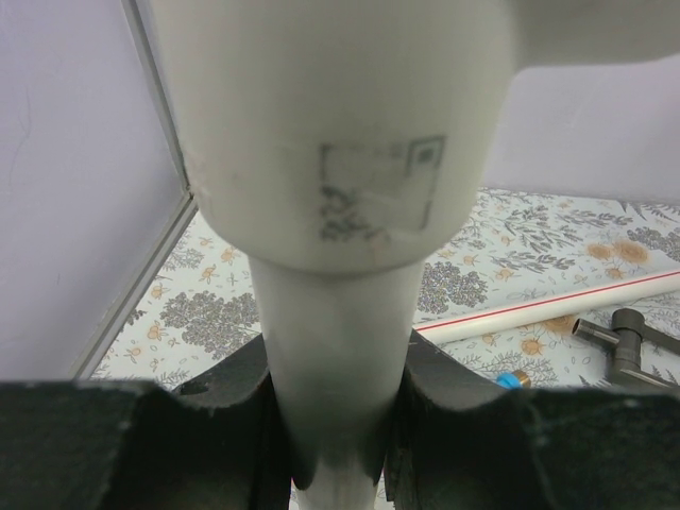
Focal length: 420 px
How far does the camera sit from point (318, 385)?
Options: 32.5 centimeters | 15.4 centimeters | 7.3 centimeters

7.3 centimeters

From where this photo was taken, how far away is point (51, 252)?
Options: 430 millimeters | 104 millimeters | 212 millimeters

430 millimeters

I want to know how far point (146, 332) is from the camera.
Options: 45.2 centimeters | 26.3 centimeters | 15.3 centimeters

45.2 centimeters

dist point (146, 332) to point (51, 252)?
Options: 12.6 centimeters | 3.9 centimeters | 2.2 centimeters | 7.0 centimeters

12.6 centimeters

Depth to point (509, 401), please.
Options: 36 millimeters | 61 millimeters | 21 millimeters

36 millimeters

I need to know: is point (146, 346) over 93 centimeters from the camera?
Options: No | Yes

No

